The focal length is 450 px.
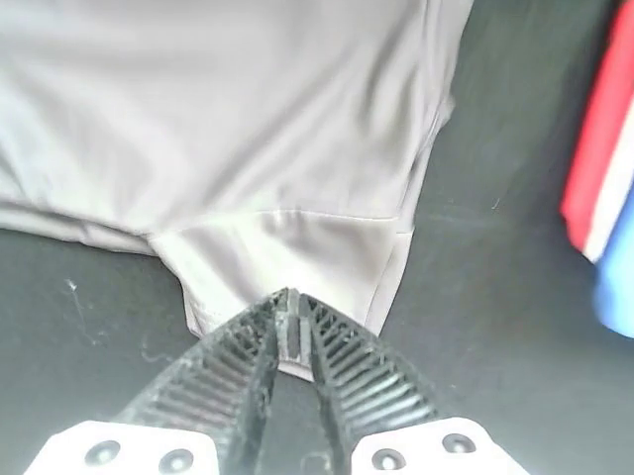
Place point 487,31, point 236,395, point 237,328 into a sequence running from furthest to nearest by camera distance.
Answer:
point 487,31, point 237,328, point 236,395

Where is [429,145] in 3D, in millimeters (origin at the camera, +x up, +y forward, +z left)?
(48, 255, -66)

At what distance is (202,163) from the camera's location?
0.26m

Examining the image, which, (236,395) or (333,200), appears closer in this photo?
(236,395)

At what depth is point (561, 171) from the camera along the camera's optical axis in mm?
256

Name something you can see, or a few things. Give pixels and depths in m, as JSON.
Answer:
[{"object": "grey sleeve", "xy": [287, 246], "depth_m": 0.260}]

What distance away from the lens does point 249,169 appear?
256mm

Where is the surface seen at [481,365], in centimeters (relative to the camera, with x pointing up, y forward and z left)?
(-8.0, 26.9, -10.1)

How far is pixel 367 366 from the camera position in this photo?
98 mm

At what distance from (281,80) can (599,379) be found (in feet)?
0.85

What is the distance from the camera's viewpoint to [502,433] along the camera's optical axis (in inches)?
10.80

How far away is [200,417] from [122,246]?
0.654 feet

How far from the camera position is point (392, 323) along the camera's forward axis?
0.873 feet

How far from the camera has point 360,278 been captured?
0.26 metres

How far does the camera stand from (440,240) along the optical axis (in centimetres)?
26.1

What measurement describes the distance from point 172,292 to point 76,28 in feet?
0.51

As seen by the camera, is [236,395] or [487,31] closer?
[236,395]
